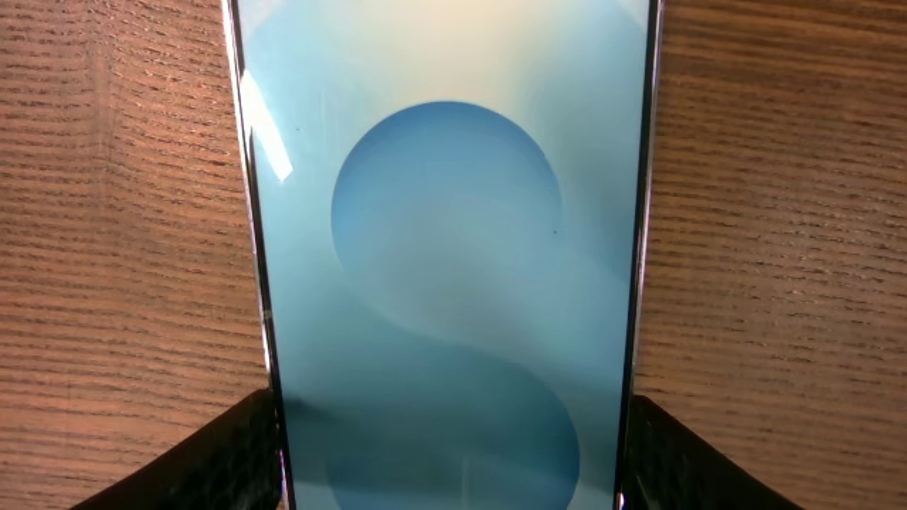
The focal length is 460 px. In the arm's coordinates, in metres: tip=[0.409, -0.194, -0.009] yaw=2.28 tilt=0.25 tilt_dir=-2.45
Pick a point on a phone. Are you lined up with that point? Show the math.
Phone: pixel (447, 255)
Spot straight below the gripper: (449, 418)
Gap right in the image ≈ -0.001 m
Gap up in the image ≈ 0.036 m
Image right, in the arm's axes = (cos(yaw), sin(yaw)) = (cos(2.28), sin(2.28)) = (-0.651, 0.759)
Image up, in the arm's axes = (-sin(yaw), cos(yaw)) = (-0.759, -0.651)
Move = gap right × image right + gap up × image up = -0.001 × (-0.651, 0.759) + 0.036 × (-0.759, -0.651) = (-0.027, -0.024) m
New position = tip + move = (0.409, -0.194) + (-0.027, -0.024) = (0.382, -0.218) m
Distance to move = √((-0.027)² + (-0.024)²) = 0.036 m
Lined up (within 0.02 m)? 0.036 ≥ 0.02, so no
